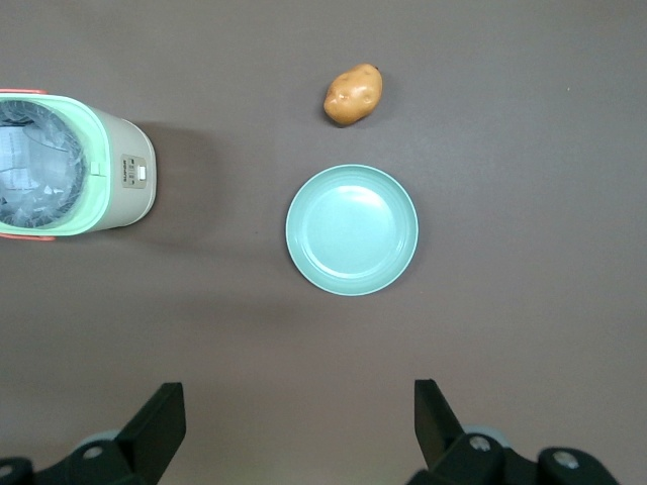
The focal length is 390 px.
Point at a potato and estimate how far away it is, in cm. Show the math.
Location: (353, 93)
Opposite edges: (324, 111), (381, 79)
Size in pixels = sqrt((381 - 324)**2 + (111 - 79)**2) = 65 px
Physical size ~ 9.0 cm
Distance from the camera = focal length * physical size / size in pixels = 390 * 9.0 / 65 = 54.0 cm
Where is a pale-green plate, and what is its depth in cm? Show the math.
Location: (353, 228)
Opposite edges: (285, 230), (419, 230)
Size in pixels = 419 - 285 = 134 px
Physical size ~ 19.9 cm
Distance from the camera = focal length * physical size / size in pixels = 390 * 19.9 / 134 = 57.9 cm
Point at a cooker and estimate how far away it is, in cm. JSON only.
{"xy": [102, 167], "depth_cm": 44.3}
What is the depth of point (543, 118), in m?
0.580
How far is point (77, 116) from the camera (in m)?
0.428
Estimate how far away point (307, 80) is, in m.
0.581
